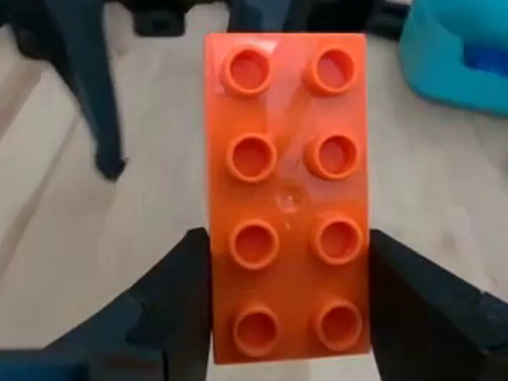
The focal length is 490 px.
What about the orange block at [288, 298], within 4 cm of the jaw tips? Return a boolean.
True

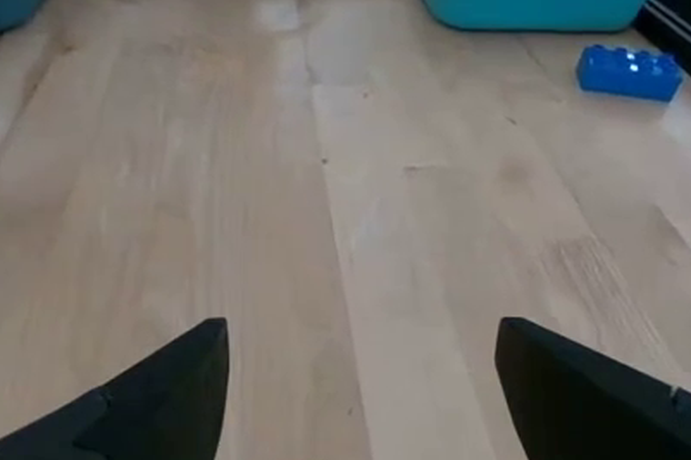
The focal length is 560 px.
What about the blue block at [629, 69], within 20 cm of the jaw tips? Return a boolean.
False

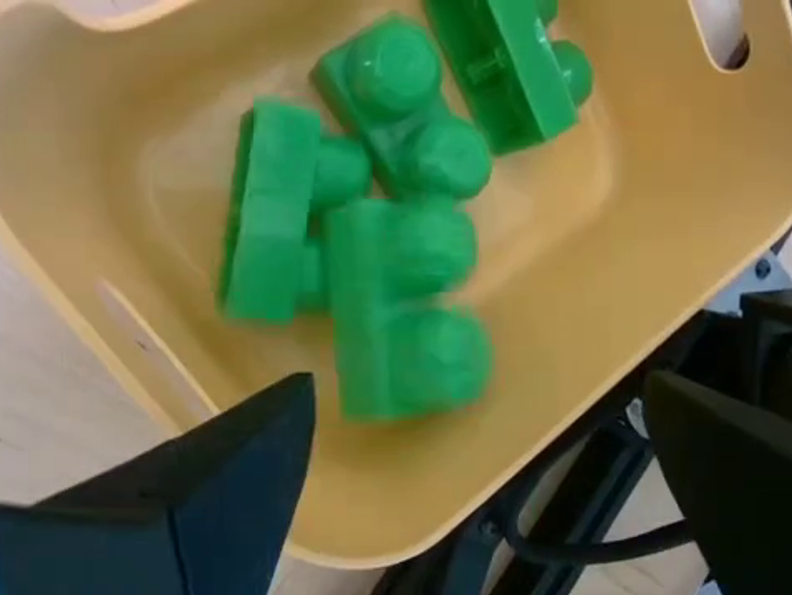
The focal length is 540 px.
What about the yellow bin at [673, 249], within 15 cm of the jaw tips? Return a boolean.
True

